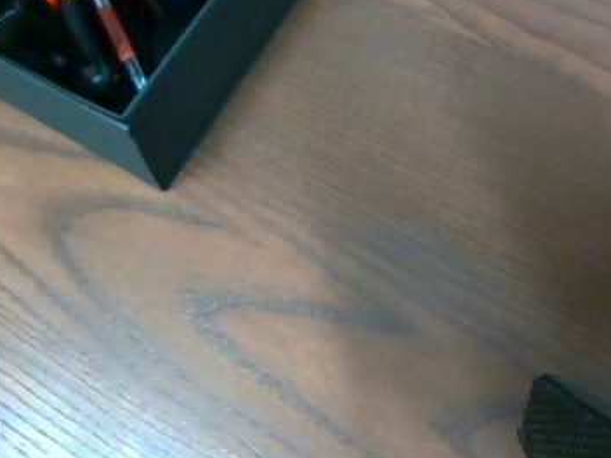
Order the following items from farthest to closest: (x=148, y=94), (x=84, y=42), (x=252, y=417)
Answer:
(x=84, y=42) > (x=252, y=417) > (x=148, y=94)

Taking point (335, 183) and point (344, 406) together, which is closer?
point (344, 406)

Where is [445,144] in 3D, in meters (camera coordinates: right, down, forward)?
(0.078, -0.048, 0.329)

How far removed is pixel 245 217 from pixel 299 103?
78mm

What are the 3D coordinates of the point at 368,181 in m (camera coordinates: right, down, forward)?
(0.034, -0.027, 0.320)

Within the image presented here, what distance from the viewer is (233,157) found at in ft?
1.05

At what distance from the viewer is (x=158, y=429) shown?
0.897 feet

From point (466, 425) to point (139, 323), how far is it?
17.0 centimetres

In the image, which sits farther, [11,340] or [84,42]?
[84,42]

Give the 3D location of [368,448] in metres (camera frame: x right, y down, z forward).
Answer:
(0.030, 0.106, 0.277)

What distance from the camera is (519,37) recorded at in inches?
13.95

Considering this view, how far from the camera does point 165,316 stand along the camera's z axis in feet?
0.95

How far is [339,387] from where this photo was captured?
11.21 inches

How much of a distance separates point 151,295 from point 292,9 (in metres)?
0.20

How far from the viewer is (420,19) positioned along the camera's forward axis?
355 mm

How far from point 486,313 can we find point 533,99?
0.13 metres

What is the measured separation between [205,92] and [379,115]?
0.10m

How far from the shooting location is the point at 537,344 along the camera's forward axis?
0.30m

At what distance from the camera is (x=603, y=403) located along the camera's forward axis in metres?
0.29

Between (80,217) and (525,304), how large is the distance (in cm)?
24.2

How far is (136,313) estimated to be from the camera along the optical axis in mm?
290

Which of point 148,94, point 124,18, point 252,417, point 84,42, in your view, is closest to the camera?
point 148,94
